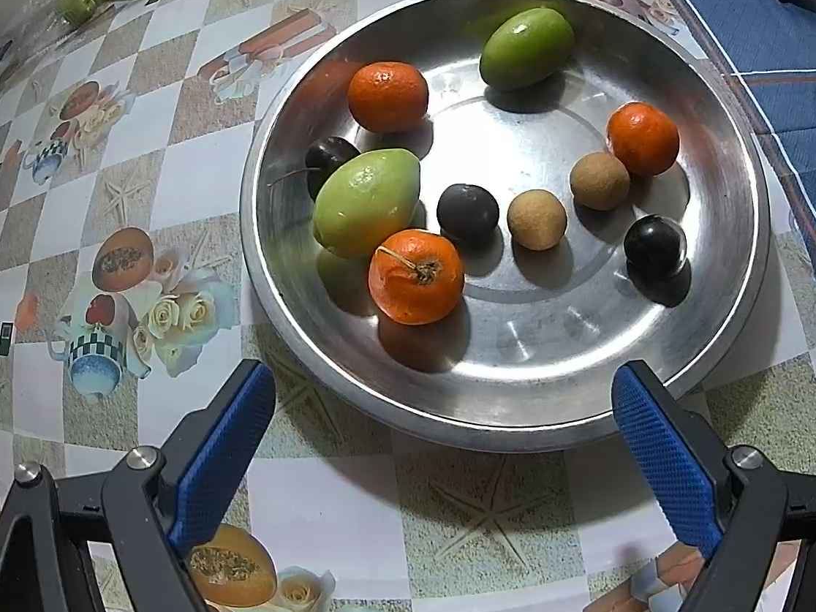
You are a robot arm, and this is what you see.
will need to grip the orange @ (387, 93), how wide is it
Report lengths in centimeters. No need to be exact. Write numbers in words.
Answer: four centimetres
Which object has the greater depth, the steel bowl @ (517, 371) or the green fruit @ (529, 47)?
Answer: the green fruit
